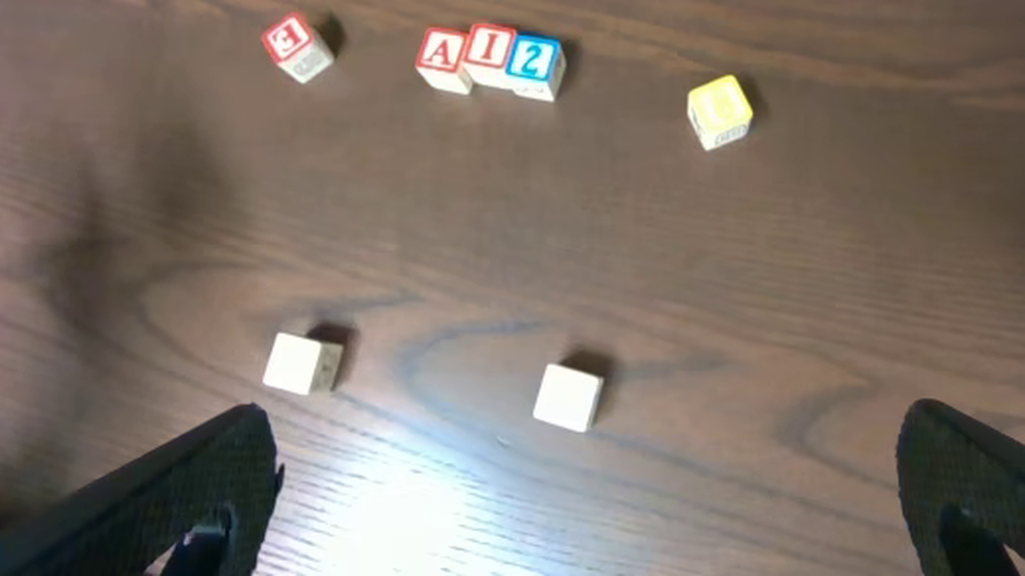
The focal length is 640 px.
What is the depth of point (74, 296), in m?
0.45
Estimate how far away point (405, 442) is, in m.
0.39
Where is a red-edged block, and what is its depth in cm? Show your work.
Location: (439, 56)
Endpoints: (443, 28), (443, 89)
Size in the image = 89 - 28 = 61 px
Physical size: about 4.0 cm
Distance = focal length * physical size / size in the image = 640 * 4.0 / 61 = 42.0 cm
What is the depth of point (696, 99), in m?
0.39
